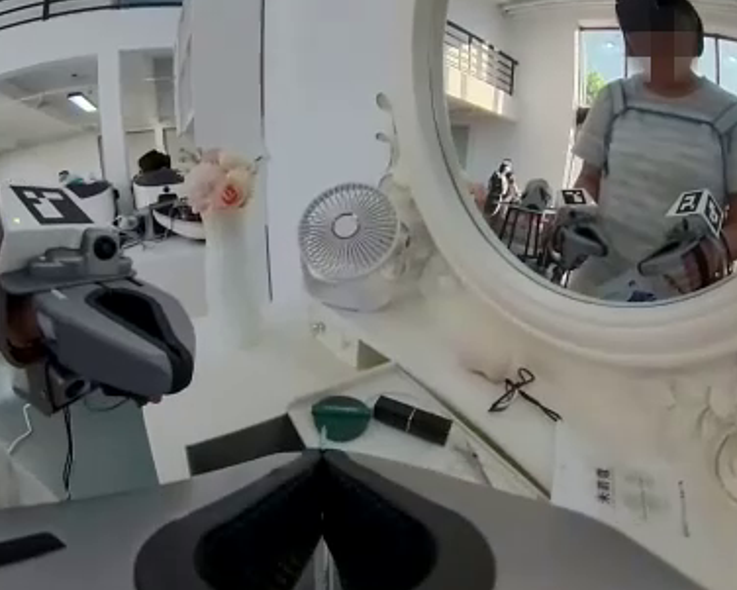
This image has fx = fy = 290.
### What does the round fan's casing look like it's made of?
The fan's casing looks like it's made of plastic.

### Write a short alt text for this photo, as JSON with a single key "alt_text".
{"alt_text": "A gripper's view of a white dressing table with a mirror, flowers and small items"}

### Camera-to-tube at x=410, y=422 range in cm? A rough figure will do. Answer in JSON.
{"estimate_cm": 26}

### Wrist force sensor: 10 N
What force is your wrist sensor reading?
10 N

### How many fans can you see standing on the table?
There is one fan on the table.

